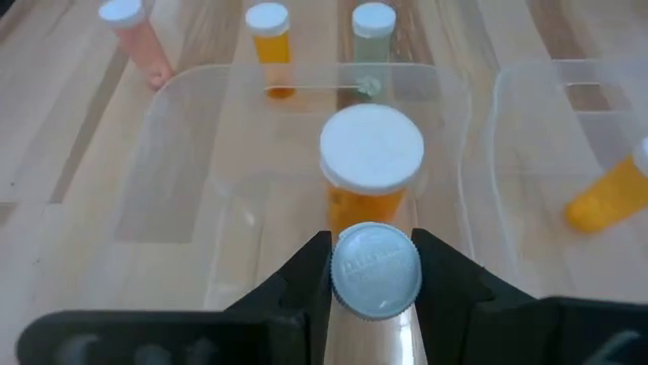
<question>Depth of the point at <271, 25> minus depth of the pale cap @ <377, 269> in centimetres? Reply in plain English.</question>
<answer>Around 10.9 centimeters deeper.</answer>
<question>Find which of the point at <397, 122> and the point at <282, 113> lies farther from the camera. Reply in plain English.</question>
<answer>The point at <282, 113> is the farther one.</answer>
<question>The point at <6, 300>: less than 10 centimeters from camera?</question>
<answer>no</answer>
<question>Quick one: depth of the point at <387, 108> in centimetres? Reply in plain English.</question>
<answer>Somewhere near 15.0 centimeters.</answer>
<question>From this vantage point, how far off is the point at <514, 290> in centimetres? Reply in plain English.</question>
<answer>6.4 centimeters.</answer>
<question>I want to know how far the point at <319, 79> is from the camera. Report lengths in centimetres. Reply in plain English.</question>
<answer>25.9 centimeters.</answer>
